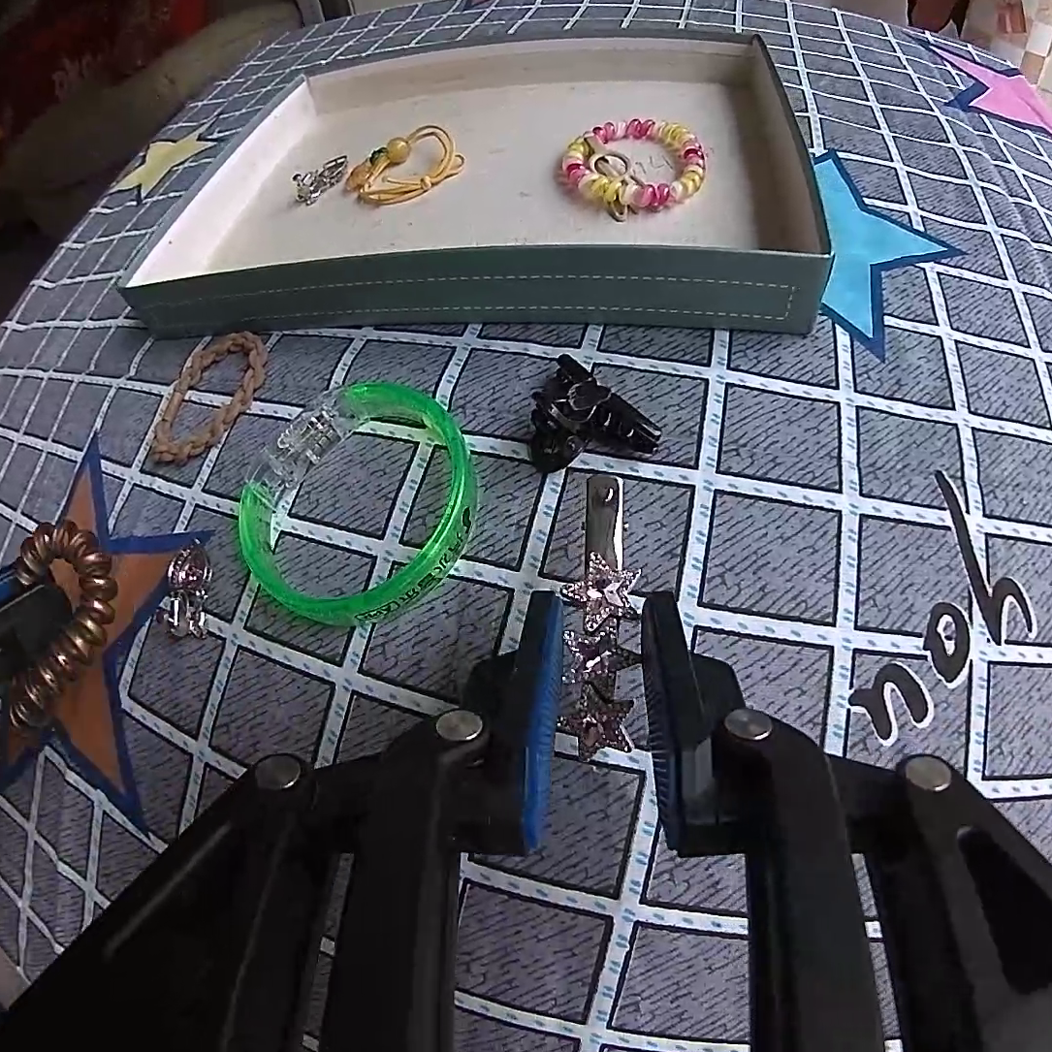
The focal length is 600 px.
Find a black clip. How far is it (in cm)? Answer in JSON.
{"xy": [578, 415], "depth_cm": 16.4}
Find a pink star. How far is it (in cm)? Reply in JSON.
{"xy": [1004, 95], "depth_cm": 31.2}
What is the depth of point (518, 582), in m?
0.157
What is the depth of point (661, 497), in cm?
16.7
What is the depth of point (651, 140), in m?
0.255
